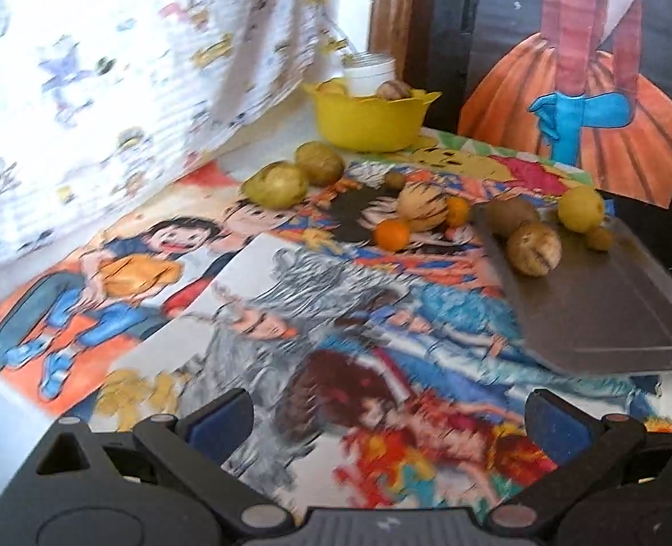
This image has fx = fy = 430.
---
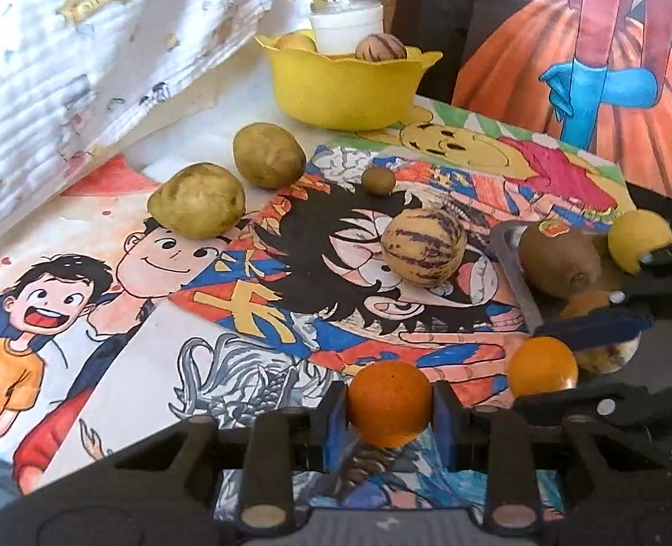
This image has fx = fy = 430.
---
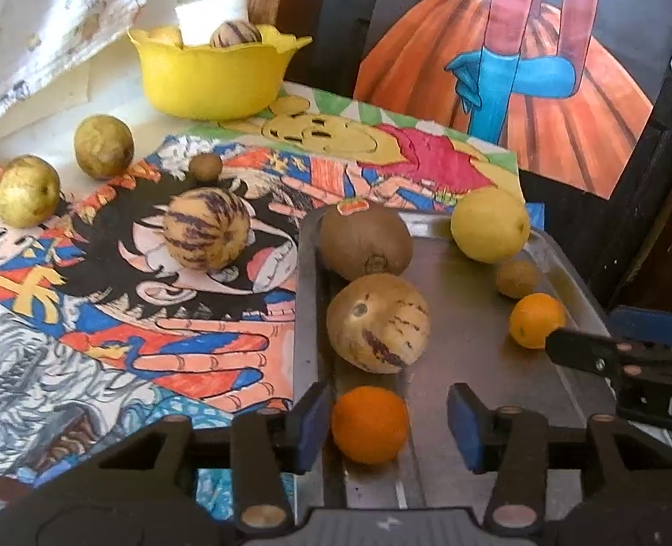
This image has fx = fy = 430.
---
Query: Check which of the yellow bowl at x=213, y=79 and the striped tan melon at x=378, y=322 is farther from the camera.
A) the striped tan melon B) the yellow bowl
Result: B) the yellow bowl
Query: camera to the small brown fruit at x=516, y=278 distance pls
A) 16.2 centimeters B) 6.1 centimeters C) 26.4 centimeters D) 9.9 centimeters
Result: C) 26.4 centimeters
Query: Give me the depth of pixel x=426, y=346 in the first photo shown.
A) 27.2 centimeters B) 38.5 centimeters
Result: A) 27.2 centimeters
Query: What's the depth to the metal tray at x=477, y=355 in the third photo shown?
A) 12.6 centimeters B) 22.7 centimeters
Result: B) 22.7 centimeters
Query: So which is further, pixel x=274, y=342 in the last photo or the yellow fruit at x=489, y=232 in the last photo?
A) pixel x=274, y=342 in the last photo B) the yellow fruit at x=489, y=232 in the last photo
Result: B) the yellow fruit at x=489, y=232 in the last photo
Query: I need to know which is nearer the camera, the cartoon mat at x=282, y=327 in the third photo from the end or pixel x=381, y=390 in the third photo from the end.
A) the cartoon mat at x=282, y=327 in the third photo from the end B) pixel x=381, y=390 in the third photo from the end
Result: B) pixel x=381, y=390 in the third photo from the end
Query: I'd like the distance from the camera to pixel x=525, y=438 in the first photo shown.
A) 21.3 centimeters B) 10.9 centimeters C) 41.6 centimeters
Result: A) 21.3 centimeters
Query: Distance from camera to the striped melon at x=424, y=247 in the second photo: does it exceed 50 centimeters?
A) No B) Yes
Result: A) No
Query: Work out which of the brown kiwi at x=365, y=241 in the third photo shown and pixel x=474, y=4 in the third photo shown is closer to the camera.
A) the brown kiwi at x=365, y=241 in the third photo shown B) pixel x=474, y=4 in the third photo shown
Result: A) the brown kiwi at x=365, y=241 in the third photo shown
